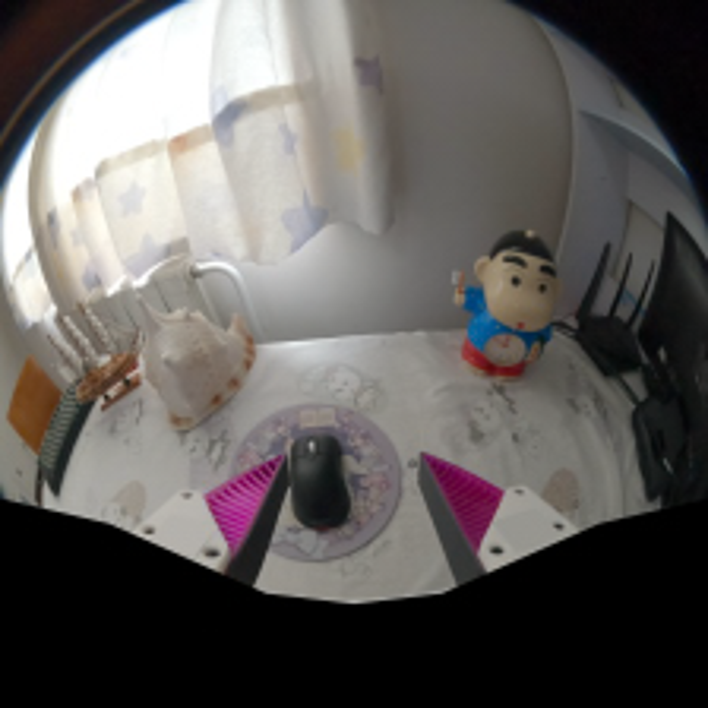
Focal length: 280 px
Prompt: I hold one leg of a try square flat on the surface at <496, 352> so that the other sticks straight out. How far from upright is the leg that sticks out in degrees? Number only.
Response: 88

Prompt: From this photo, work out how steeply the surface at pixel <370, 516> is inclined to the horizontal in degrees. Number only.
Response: 0

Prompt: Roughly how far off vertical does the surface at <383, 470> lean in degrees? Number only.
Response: 89

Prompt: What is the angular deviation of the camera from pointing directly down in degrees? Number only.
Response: 43

